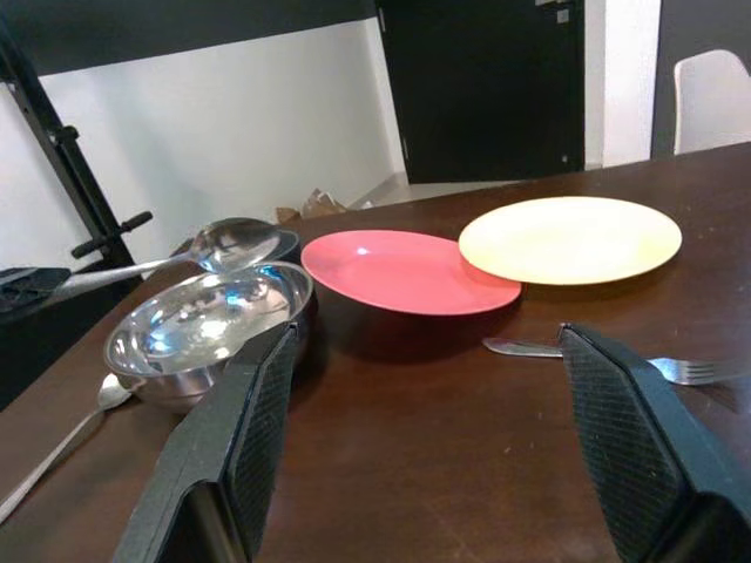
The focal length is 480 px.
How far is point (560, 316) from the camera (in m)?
0.385
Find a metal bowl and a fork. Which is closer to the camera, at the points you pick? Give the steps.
Metal bowl: pixel (170, 348), depth: about 38.8 cm
Fork: pixel (682, 372), depth: about 30.5 cm
Comparison: 30.5 < 38.8
Answer: fork
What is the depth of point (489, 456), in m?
0.279
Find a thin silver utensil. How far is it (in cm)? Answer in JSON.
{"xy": [113, 395], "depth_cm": 40.6}
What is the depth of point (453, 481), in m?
0.271
